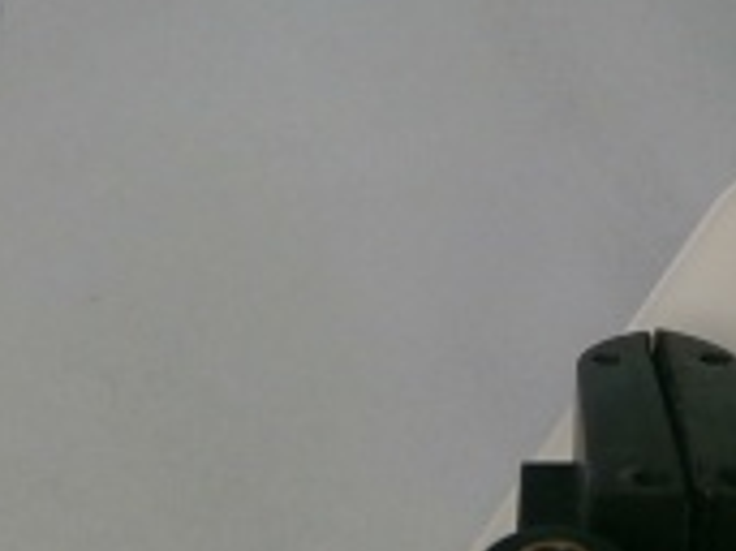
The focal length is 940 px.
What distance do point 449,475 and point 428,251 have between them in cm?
3.8

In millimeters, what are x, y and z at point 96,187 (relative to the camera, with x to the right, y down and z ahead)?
(-49, -16, 188)

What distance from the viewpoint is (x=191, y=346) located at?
6.70 inches

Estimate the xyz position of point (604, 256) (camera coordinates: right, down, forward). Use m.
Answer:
(0.038, -0.003, 0.146)

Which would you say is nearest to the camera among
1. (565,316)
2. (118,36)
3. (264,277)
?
(565,316)

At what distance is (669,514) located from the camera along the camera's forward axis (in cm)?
6.9

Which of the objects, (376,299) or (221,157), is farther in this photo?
(221,157)

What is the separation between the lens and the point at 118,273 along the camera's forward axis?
0.592ft

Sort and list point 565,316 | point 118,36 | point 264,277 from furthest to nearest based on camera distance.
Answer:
point 118,36
point 264,277
point 565,316

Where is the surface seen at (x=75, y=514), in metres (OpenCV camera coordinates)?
(-0.048, 0.041, 0.169)

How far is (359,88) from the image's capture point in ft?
0.568

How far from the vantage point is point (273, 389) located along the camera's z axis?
162mm

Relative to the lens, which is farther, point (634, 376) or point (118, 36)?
point (118, 36)

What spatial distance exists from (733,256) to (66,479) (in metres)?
0.120

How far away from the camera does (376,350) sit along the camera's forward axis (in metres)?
0.157

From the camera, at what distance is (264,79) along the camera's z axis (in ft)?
0.595

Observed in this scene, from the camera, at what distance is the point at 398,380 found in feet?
0.504

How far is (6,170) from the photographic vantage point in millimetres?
197

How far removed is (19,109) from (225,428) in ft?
0.266

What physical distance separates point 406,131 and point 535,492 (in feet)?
0.307

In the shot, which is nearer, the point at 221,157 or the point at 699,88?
the point at 699,88

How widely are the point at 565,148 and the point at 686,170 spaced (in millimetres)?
21

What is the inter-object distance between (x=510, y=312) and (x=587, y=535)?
0.082 meters
